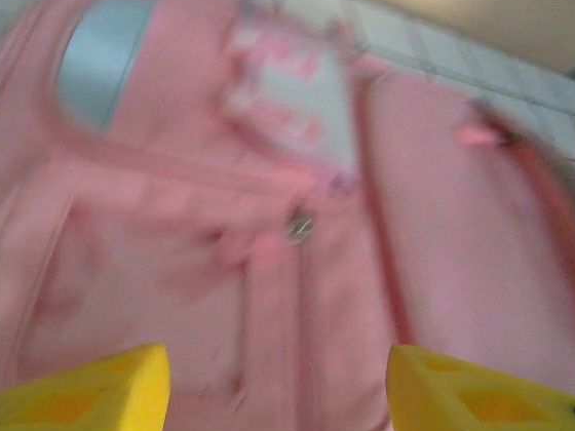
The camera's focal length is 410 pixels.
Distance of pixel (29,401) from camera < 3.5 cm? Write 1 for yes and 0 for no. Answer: 0
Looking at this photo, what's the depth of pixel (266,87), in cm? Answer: Roughly 23.8 cm from the viewpoint.
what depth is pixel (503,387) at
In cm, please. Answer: 7.3 cm from the camera.
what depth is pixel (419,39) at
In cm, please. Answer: I'd estimate 53.6 cm.
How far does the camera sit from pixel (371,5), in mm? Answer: 523 mm or so.
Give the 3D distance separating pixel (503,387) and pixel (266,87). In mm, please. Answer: approx 202 mm
